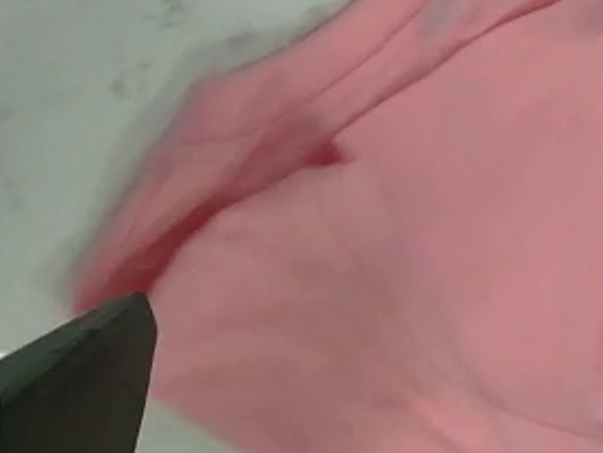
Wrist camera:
depth from camera for the point at <250, 80>

22.4 centimetres

depth from camera for the point at <228, 230>

21.8 centimetres

depth from camera for the point at <403, 204>

25.6 centimetres

depth from camera for the point at <347, 25>

23.8 centimetres

depth from camera for the point at <25, 255>

20.1 centimetres

